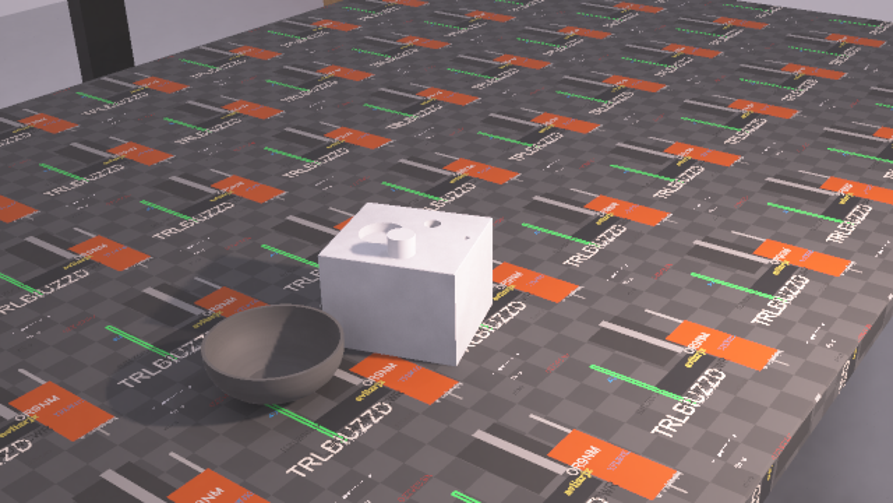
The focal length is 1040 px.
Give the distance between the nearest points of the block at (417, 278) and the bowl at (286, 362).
11 millimetres
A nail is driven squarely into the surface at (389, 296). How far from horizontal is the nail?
0°
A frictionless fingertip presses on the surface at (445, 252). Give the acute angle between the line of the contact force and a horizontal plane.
90°
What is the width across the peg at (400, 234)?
21 millimetres
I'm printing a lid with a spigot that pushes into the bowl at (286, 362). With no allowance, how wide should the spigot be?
95 millimetres
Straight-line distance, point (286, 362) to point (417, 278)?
120 millimetres
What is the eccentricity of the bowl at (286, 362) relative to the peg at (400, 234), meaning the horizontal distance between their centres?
106 millimetres
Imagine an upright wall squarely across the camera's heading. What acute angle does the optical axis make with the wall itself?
62°
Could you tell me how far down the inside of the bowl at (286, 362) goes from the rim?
36 millimetres
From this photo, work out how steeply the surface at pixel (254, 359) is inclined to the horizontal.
32°
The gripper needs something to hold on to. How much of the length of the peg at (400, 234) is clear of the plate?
15 millimetres
